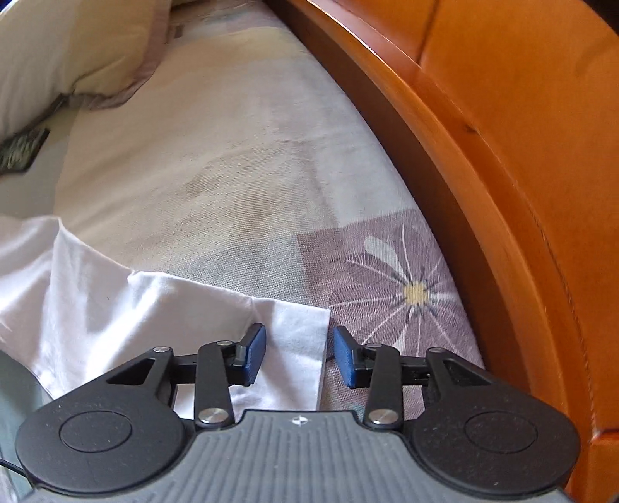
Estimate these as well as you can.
Question: How far is pixel (288, 57) from me, looking through this camera (millimetres)? Return JSON.
Answer: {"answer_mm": 278}

Question: What's the range from the camera to pixel (546, 259) (millimetres)? Return JSON.
Answer: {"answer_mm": 99}

Question: Depth estimate for pixel (450, 211), please. In millimetres, please. Return JSON.
Answer: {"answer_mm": 163}

Question: Where along the depth axis is pixel (93, 71), counting from the camera (millimetres)? Return JSON.
Answer: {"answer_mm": 235}

